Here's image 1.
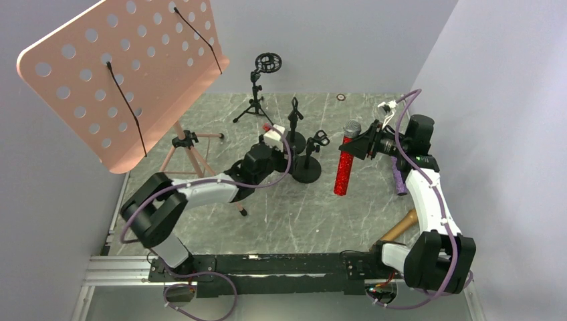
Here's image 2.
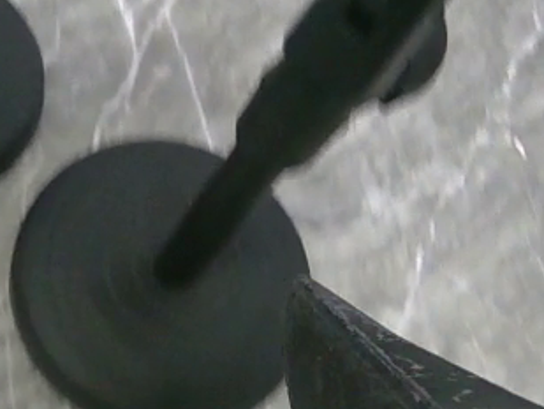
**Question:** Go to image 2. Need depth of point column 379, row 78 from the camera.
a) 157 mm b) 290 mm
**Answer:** a

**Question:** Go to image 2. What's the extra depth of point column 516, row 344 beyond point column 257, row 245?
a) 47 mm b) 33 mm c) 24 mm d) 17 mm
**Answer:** a

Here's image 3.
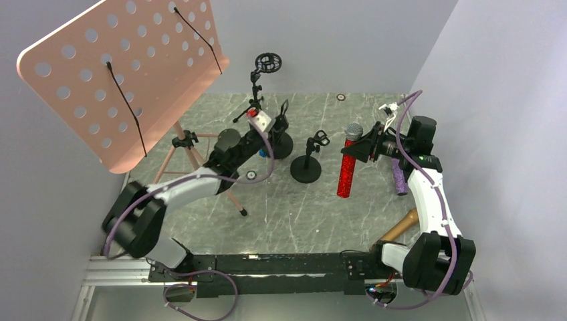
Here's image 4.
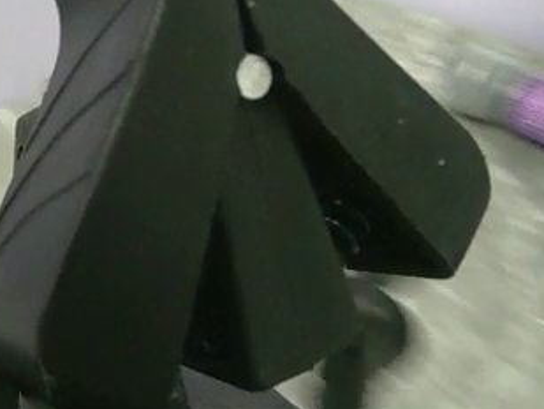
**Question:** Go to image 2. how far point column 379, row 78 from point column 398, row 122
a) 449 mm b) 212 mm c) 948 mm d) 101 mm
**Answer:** b

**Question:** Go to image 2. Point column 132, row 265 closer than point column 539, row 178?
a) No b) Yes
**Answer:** b

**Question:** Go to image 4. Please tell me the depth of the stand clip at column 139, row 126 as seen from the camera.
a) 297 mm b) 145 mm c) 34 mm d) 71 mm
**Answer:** d

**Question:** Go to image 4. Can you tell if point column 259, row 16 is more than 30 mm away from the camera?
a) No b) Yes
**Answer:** b

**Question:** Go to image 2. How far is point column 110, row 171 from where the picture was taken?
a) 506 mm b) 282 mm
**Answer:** b

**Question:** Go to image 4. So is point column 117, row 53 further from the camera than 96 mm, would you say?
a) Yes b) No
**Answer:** b

